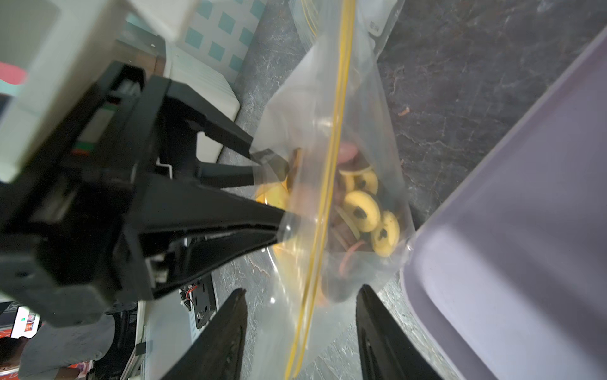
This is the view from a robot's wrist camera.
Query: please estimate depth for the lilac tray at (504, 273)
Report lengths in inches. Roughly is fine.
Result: about 5 inches
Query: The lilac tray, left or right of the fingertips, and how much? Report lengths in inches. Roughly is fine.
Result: right by 4 inches
